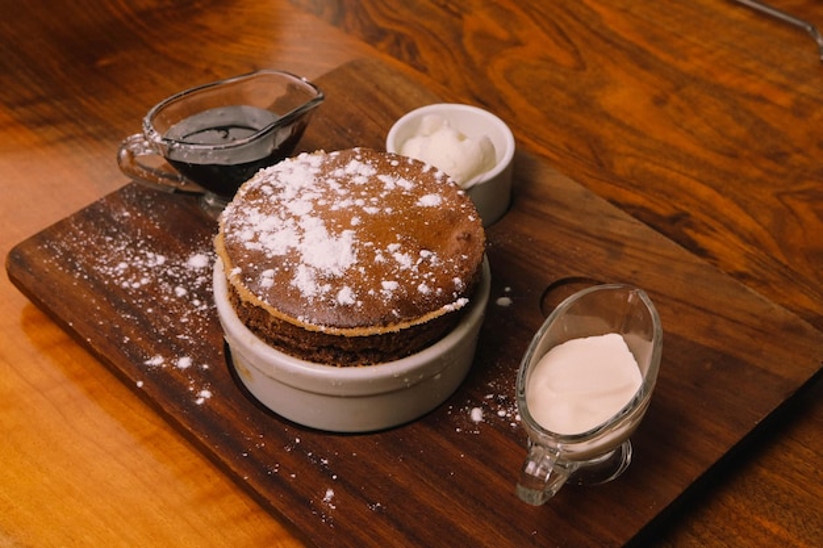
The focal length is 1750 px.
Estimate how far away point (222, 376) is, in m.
0.706
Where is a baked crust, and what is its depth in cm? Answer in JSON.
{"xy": [351, 254], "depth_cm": 66.7}
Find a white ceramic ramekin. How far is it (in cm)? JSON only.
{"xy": [351, 384], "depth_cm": 66.0}
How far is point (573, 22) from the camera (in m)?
0.930
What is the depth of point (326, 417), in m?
0.680
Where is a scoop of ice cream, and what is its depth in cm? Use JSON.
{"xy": [450, 150], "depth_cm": 75.0}
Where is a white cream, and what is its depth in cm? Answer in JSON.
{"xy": [583, 384], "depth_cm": 64.9}
